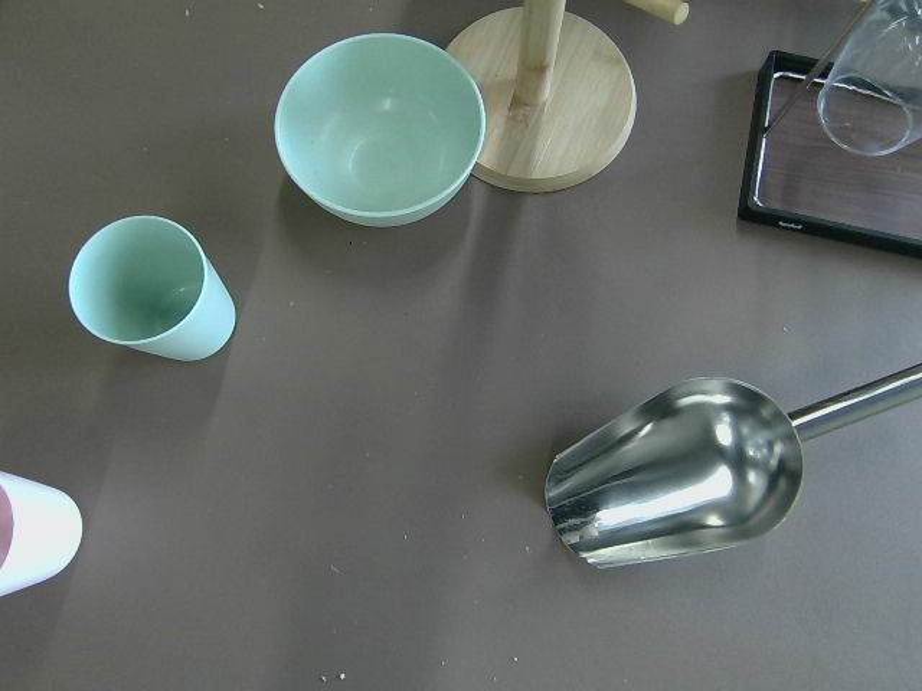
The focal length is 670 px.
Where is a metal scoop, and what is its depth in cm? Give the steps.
Location: (696, 471)
Edges: (725, 378), (750, 537)
Size in pixels = sqrt((750 - 725)^2 + (537 - 378)^2) = 161 px
True size: about 9.2 cm
Depth = focal length * true size / size in pixels = 670 * 9.2 / 161 = 38.3 cm
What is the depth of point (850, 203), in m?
0.47
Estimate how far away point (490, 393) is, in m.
0.44
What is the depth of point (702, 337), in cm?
44.7
